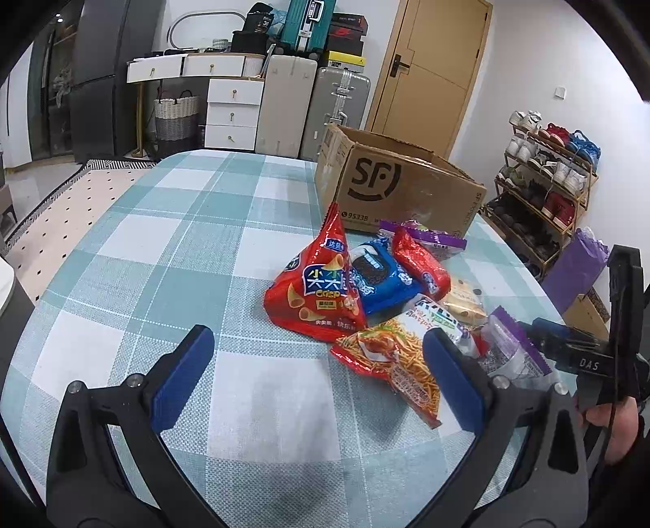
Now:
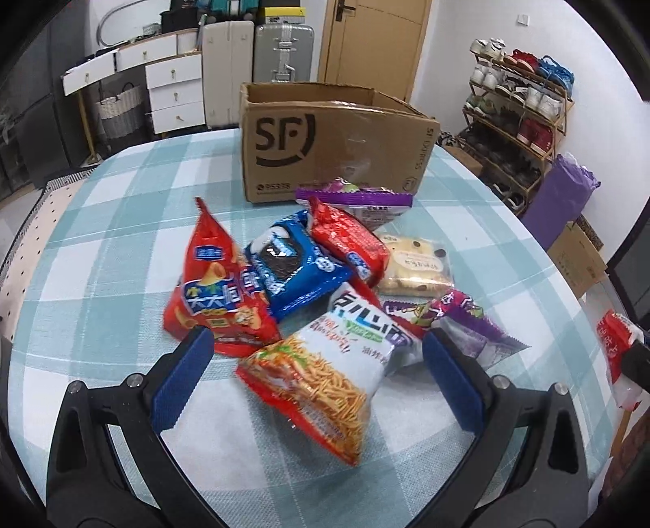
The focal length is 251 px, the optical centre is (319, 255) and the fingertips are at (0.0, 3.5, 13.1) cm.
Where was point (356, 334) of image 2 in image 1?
[437, 322]
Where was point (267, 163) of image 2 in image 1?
[356, 195]
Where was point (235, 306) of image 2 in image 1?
[345, 293]
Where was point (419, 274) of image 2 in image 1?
[463, 303]
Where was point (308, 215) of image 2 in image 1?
[389, 242]
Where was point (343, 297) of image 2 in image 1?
[423, 299]
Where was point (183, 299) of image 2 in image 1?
[302, 278]
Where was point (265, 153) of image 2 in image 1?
[357, 187]
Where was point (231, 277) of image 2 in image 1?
[345, 270]
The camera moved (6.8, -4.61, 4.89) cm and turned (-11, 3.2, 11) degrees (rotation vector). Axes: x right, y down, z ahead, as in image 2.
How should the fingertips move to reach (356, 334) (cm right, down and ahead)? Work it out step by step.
In image 1: (437, 322)
Lens distortion: large, but it has little effect on this depth
With the camera's turn undone = (437, 322) rotated by (11, -3.2, -11) degrees = (423, 251)
Shift in y = 251 - 334 = -83 px
Pixels from centre = 251 - 255 = -4 px
Depth = (focal length * move down - pixels from centre * move ahead) / shift = (251 * (-4.61) - (-4) * 4.89) / (-83) = (-1157.11 - (-19.56)) / (-83) = -1137.55 / (-83) = 13.7 cm
Right of the camera ~ 2.1 cm
Down from the camera ~ 4.5 cm
From the fingertips = (right, down, depth) - fingertips = (2.1, 4.5, 13.7) - (0.0, 3.5, 13.1) = (2.1, 1.0, 0.6) cm
Between the fingers? maybe
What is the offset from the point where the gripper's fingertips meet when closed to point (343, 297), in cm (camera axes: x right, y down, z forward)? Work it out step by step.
In image 1: (423, 299)
Lens distortion: too large to triangulate
Depth ~ 16.4 cm
Right of the camera = (x - centre x) * depth / focal length = (343 - 319) * 16.4 / 251 = 1.6 cm
Down from the camera = (y - centre y) * depth / focal length = (297 - 255) * 16.4 / 251 = 2.7 cm
From the fingertips = (right, down, depth) - fingertips = (1.6, 2.7, 16.4) - (0.0, 3.5, 13.1) = (1.6, -0.8, 3.3) cm
Between the fingers? no
